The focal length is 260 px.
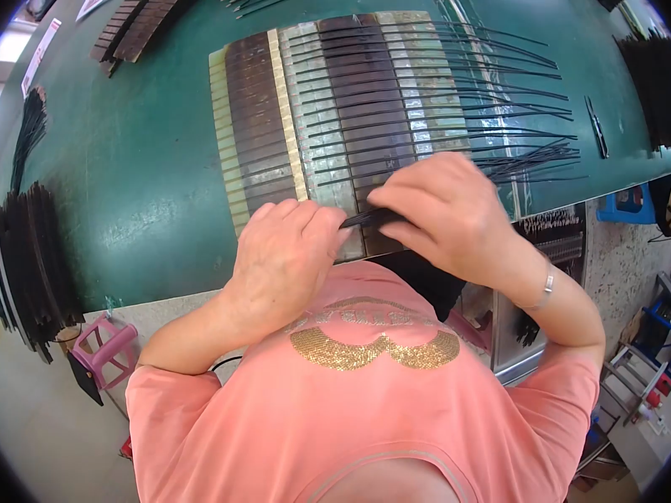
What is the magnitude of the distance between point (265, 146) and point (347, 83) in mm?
104

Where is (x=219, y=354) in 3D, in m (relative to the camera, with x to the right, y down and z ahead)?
(-0.113, 0.102, 0.221)

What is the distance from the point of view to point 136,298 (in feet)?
0.975

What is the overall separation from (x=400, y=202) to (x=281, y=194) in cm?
12.4

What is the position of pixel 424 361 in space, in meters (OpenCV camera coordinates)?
(0.074, 0.092, 0.193)

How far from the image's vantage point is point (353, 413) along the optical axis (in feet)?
0.532

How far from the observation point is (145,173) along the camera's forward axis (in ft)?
0.823

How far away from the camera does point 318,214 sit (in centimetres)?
19.0

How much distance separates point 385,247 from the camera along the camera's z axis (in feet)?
0.873

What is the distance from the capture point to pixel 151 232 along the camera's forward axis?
0.887ft

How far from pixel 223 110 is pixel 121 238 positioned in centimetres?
23.6

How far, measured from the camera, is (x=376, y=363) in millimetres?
192

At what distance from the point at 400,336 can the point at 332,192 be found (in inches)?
5.90

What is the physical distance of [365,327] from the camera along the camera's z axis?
0.223 metres

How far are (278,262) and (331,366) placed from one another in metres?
0.091

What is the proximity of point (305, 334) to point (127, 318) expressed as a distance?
5.140 ft

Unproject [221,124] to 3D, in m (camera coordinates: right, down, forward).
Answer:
(-0.122, -0.134, 0.232)

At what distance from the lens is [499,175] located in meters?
0.237
